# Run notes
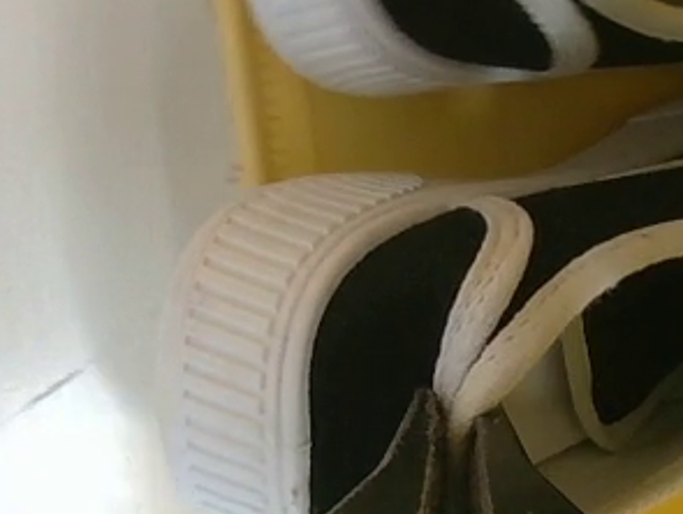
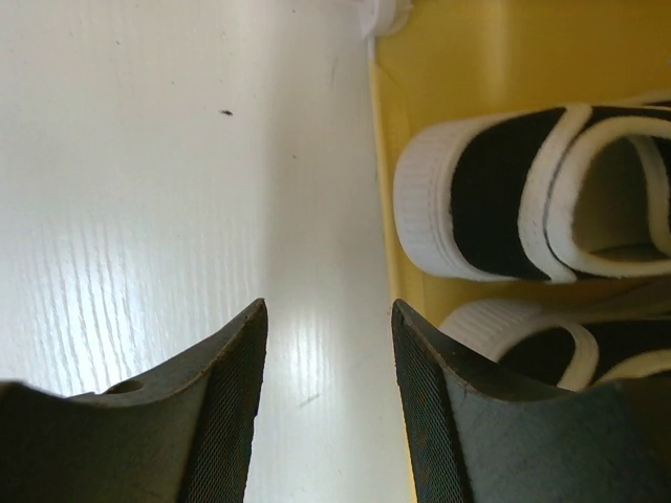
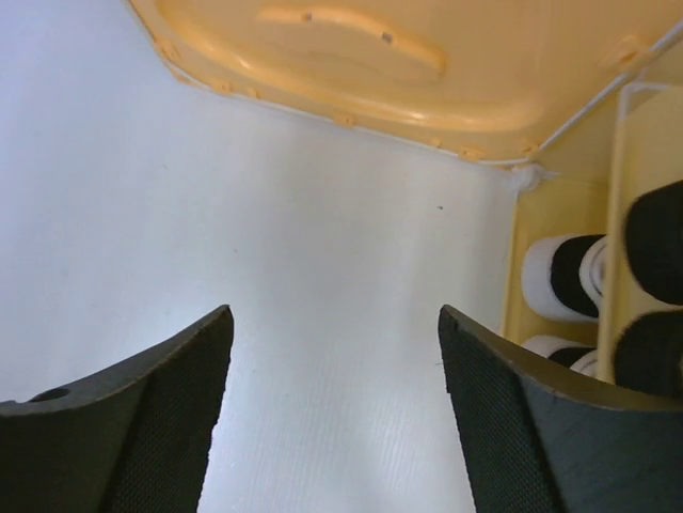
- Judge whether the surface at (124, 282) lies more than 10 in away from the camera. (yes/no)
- Yes.
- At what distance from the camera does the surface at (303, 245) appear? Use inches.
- The distance between the lens and the surface at (303, 245) is 15.4 in.
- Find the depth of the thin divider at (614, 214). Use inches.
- In this image, the depth of the thin divider at (614, 214) is roughly 9.2 in.
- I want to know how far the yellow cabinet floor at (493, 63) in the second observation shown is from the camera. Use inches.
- The image puts the yellow cabinet floor at (493, 63) in the second observation shown at a depth of 7.8 in.
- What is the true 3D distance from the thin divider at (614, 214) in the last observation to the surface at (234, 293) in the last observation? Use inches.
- A straight line from the thin divider at (614, 214) in the last observation to the surface at (234, 293) in the last observation would be 11.8 in long.
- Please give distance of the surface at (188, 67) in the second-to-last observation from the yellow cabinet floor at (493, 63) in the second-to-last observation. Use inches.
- From the surface at (188, 67) in the second-to-last observation to the yellow cabinet floor at (493, 63) in the second-to-last observation it is 5.6 in.
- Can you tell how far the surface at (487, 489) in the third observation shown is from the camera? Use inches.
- By my estimate, the surface at (487, 489) in the third observation shown is 4.1 in from the camera.
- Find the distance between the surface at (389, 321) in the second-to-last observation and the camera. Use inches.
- From the lens, the surface at (389, 321) in the second-to-last observation is about 8.3 in away.
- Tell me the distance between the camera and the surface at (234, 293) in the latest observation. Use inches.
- The surface at (234, 293) in the latest observation is at a depth of 15.2 in.
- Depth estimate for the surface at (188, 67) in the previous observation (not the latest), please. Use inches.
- The surface at (188, 67) in the previous observation (not the latest) has a depth from the camera of 6.8 in.
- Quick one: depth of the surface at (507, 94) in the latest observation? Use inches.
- The estimated depth of the surface at (507, 94) in the latest observation from the camera is 11.8 in.
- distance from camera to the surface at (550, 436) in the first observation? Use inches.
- Along the camera's viewing axis, the surface at (550, 436) in the first observation is 6.6 in out.
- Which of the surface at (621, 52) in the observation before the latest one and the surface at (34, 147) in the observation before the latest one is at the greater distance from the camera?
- Out of the surface at (621, 52) in the observation before the latest one and the surface at (34, 147) in the observation before the latest one, the one further from the camera is the surface at (621, 52) in the observation before the latest one.
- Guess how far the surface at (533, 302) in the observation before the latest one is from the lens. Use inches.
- The distance from the camera to the surface at (533, 302) in the observation before the latest one is 8.4 in.
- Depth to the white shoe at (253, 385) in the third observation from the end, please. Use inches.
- The distance between the camera and the white shoe at (253, 385) in the third observation from the end comes out to 5.9 in.
